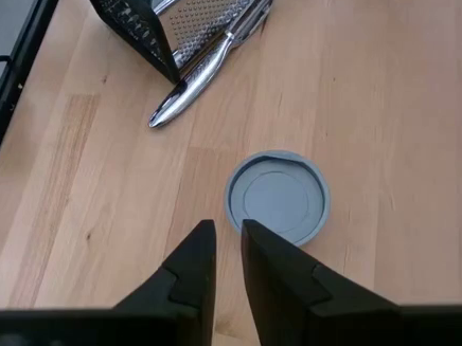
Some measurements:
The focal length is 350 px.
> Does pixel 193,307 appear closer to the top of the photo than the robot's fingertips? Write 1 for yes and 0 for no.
0
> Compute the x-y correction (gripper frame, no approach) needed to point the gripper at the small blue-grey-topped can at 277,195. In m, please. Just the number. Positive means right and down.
0.039, 0.031
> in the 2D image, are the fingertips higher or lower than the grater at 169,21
lower
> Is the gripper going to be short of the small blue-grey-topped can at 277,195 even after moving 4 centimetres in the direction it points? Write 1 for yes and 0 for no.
1
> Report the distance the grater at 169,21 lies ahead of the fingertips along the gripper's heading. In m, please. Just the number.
0.177
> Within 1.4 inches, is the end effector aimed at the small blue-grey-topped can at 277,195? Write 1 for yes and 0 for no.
0
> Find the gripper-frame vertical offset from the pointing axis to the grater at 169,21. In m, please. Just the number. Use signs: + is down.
-0.076
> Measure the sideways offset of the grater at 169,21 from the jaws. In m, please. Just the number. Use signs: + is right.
-0.033
